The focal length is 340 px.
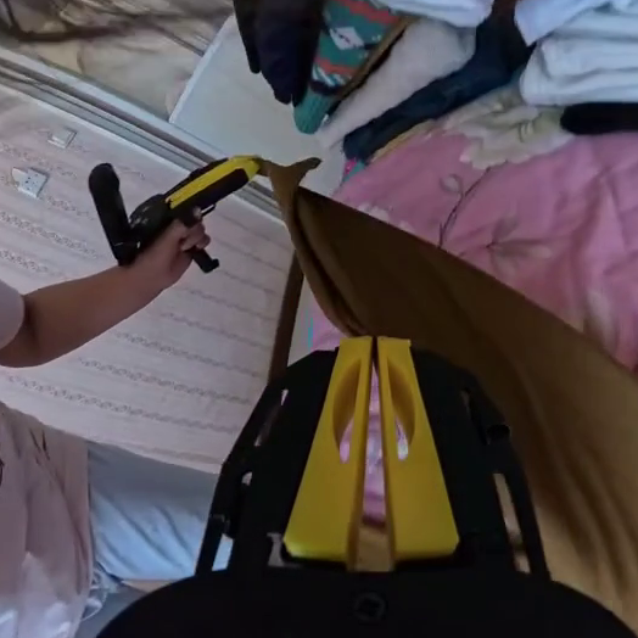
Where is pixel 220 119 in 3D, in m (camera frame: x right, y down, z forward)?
(-0.423, -0.811, 1.263)

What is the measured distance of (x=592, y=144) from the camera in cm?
20.8

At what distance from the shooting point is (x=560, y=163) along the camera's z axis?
228 mm

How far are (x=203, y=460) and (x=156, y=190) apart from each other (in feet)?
3.795

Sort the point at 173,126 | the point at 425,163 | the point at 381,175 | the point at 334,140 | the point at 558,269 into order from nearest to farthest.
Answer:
the point at 558,269 < the point at 425,163 < the point at 381,175 < the point at 334,140 < the point at 173,126

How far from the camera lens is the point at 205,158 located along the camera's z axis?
1.488 metres

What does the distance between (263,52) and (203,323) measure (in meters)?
1.147

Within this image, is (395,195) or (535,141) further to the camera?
(395,195)

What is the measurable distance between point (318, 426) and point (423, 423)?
0.026 metres

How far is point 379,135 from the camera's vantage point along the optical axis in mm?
469

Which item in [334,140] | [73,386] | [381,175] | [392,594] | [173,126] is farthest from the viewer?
[173,126]

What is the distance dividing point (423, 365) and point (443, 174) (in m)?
0.306

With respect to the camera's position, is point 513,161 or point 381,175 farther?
point 381,175

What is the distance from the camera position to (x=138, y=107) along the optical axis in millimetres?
1271

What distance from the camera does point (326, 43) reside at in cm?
35.0

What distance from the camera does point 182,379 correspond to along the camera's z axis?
1.279 m

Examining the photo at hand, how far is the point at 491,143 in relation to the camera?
0.970ft

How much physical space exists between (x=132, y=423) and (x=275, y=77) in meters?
1.179

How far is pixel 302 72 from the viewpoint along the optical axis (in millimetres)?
402

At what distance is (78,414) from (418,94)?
1.328 m

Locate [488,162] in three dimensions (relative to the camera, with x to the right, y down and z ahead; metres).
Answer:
(0.162, -0.158, 0.290)

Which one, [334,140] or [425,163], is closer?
[425,163]

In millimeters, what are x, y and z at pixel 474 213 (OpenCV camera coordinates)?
(139, -99, 284)
